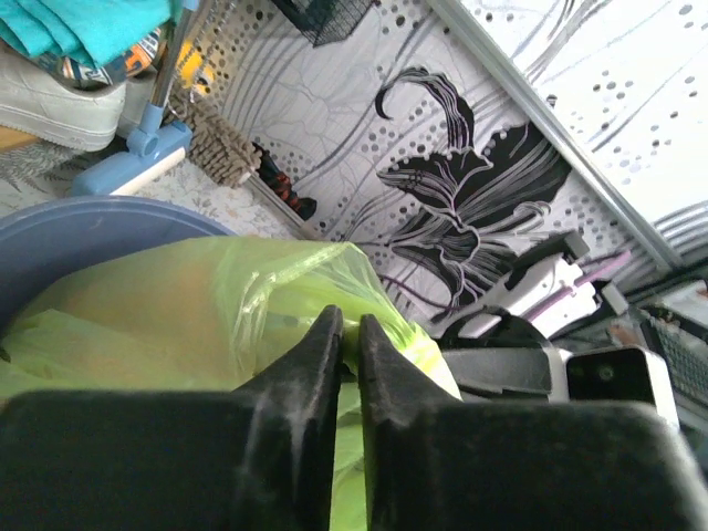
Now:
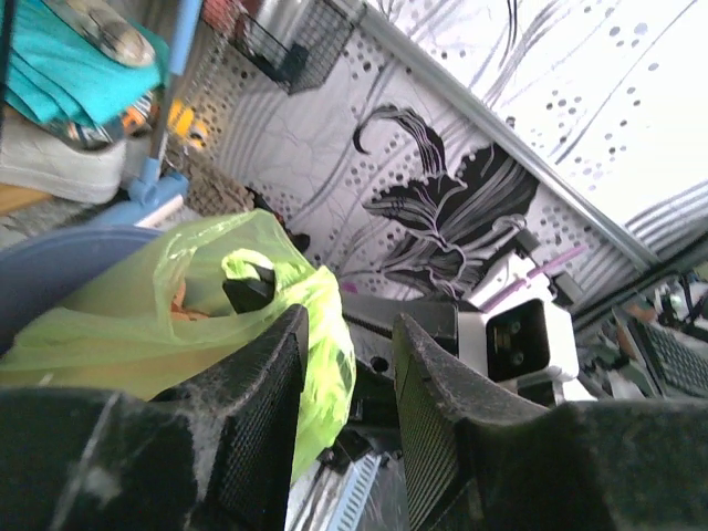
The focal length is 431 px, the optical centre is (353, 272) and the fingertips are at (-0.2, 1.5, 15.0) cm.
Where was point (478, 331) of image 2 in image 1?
[559, 370]
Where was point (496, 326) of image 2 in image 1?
[582, 369]
